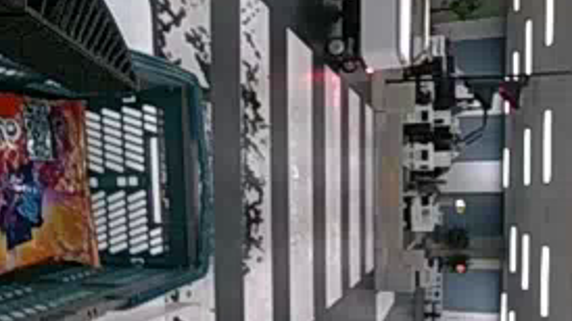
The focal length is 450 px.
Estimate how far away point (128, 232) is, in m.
0.48
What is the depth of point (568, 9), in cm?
635.1
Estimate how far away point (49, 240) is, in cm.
40.8
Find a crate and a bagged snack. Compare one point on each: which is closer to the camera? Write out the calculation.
Crate: at (138, 240), depth ≈ 47.5 cm
Bagged snack: at (9, 207), depth ≈ 37.0 cm
Compare the depths: 37.0 < 47.5
Answer: bagged snack
